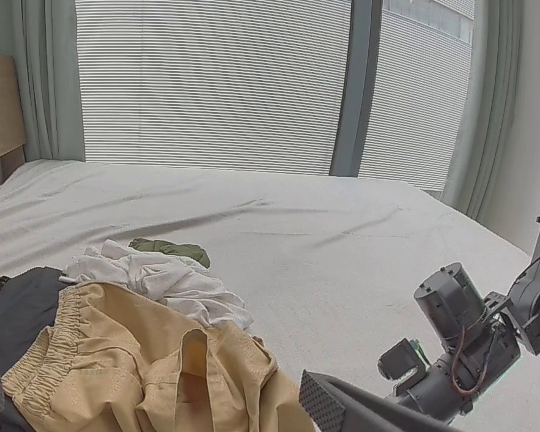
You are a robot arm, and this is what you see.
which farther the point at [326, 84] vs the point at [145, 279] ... The point at [326, 84].
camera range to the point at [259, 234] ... 0.84 m.
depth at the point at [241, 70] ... 1.47 m.
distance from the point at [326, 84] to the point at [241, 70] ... 0.47 m.
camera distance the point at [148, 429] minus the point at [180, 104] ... -1.17 m.
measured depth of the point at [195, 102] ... 1.43 m.
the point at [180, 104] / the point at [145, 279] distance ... 1.17 m.
